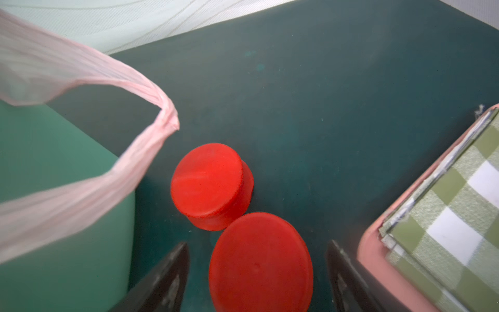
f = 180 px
For alignment with the red lids, how should the TCP move sideways and vertically in the tool frame? Tell me briefly. Approximately 0.038 m left and 0.006 m up.
how far do the fingers have to go forward to get to the red lids
Tell me briefly. About 0.049 m along the axis.
